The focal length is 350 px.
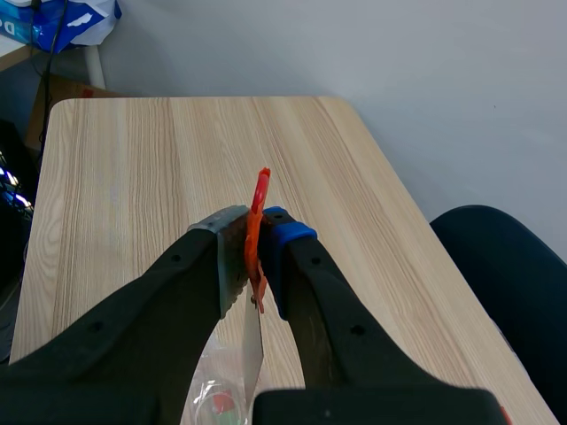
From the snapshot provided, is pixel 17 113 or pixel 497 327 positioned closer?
pixel 497 327

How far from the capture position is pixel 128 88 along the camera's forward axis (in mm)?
938

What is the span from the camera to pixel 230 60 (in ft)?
2.605

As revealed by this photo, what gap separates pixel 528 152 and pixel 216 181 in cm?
66.4

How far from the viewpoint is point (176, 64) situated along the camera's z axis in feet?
2.753

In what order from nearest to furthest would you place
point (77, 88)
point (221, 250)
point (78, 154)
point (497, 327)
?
point (221, 250)
point (497, 327)
point (78, 154)
point (77, 88)

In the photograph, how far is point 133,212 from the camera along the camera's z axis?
0.507 metres

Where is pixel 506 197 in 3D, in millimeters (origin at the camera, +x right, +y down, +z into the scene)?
(527, -34, 831)

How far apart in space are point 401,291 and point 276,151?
1.072 ft

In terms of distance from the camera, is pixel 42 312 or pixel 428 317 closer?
pixel 42 312

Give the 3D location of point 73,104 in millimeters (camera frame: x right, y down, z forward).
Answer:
(-393, -194, 625)

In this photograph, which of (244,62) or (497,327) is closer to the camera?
(497,327)

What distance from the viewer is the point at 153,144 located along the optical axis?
59.9cm

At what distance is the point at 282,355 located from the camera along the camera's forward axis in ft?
1.372

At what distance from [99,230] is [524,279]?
0.615m

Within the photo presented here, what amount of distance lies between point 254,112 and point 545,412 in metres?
0.660

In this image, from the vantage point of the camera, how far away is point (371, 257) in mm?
534

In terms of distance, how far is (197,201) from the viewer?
0.541 meters

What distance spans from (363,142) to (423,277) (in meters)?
0.309

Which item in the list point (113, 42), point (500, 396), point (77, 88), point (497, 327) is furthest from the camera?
point (77, 88)

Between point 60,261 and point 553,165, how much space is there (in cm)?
93.4

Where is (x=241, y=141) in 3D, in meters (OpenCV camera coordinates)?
(-0.088, -0.130, 0.646)

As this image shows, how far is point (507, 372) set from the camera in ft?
1.493
